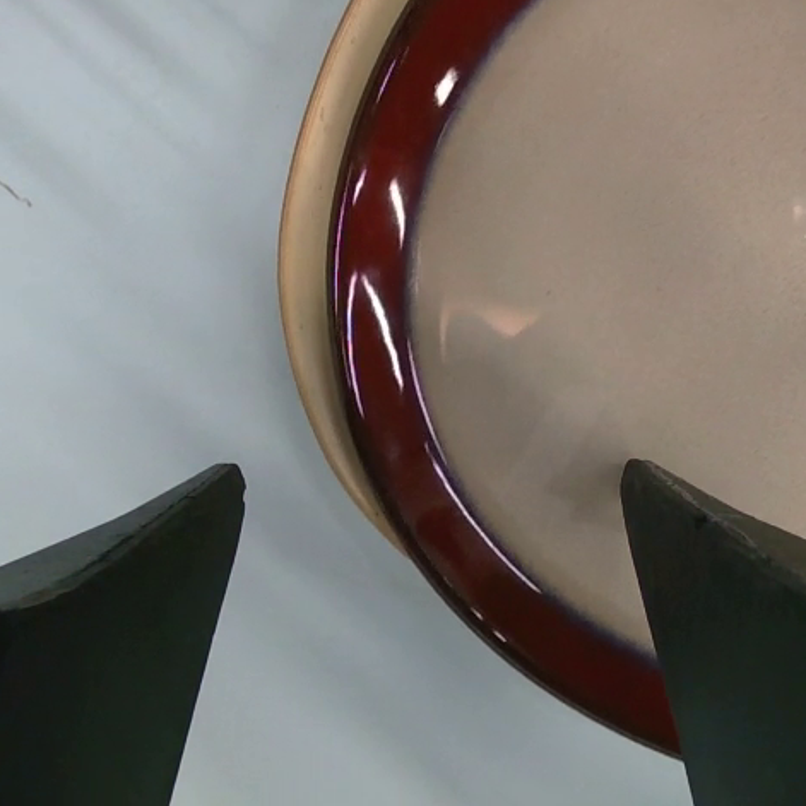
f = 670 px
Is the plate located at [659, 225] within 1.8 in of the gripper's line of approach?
No.
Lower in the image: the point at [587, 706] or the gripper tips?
The point at [587, 706].
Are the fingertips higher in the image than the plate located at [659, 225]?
No.
